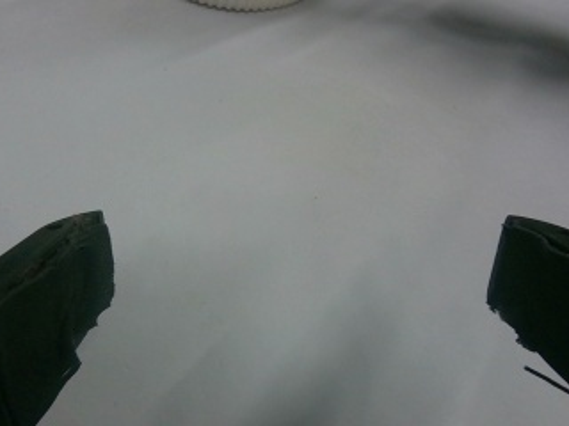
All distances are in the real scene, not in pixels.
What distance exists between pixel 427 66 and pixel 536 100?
8.4 cm

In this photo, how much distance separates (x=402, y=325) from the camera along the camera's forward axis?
0.508 feet

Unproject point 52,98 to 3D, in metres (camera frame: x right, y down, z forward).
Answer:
(-0.123, -0.061, 0.197)

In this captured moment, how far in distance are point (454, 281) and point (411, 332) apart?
36 millimetres

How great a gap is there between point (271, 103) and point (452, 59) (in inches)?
6.87

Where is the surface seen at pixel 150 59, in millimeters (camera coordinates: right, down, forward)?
(-84, -96, 237)

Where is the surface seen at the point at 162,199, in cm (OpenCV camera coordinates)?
(-5.5, -0.6, 17.0)

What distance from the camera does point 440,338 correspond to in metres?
0.155

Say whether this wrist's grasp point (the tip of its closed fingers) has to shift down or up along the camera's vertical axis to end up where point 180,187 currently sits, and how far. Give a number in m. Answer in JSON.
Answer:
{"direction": "up", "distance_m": 0.019}

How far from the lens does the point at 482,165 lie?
0.233 meters

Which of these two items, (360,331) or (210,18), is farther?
(210,18)

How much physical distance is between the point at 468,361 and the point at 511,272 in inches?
3.32

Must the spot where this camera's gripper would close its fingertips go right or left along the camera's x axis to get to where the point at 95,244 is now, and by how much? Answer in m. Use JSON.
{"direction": "left", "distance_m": 0.041}

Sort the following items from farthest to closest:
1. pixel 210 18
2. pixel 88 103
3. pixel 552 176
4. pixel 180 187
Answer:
pixel 210 18 → pixel 552 176 → pixel 88 103 → pixel 180 187

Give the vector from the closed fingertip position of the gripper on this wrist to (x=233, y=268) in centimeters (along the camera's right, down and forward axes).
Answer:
(-2.4, 1.5, 4.2)

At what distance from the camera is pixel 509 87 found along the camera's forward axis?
302mm

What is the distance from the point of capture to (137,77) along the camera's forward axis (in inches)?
8.78

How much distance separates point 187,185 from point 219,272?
48mm

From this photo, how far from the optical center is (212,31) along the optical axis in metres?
0.274

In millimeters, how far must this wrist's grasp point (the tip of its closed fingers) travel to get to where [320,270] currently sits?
53

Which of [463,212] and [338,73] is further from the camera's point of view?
[338,73]

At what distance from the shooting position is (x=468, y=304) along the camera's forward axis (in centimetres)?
16.8

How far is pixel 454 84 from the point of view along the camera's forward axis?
29.0 centimetres

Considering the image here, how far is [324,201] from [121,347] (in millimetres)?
109

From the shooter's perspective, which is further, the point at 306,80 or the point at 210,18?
the point at 210,18

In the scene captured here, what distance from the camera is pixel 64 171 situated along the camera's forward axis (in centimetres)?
16.9

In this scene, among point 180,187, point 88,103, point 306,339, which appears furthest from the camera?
point 88,103
